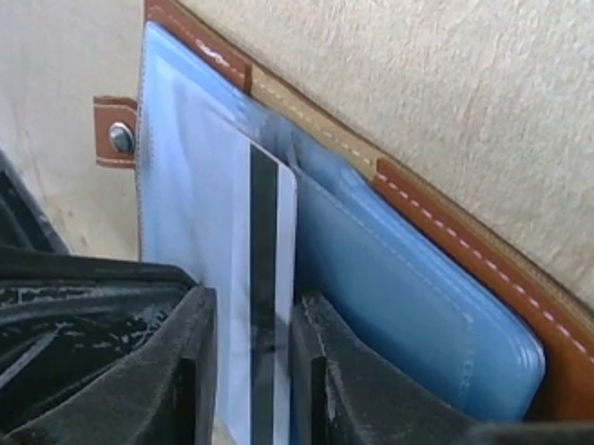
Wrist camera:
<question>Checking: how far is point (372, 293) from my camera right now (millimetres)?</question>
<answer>~127 mm</answer>
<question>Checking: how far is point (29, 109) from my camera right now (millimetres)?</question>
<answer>~344 mm</answer>
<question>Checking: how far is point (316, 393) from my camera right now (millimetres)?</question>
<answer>~101 mm</answer>
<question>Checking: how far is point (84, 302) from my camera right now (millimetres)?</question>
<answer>~166 mm</answer>
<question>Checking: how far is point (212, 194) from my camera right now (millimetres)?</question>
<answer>~164 mm</answer>
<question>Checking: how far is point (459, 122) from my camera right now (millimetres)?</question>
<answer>~110 mm</answer>
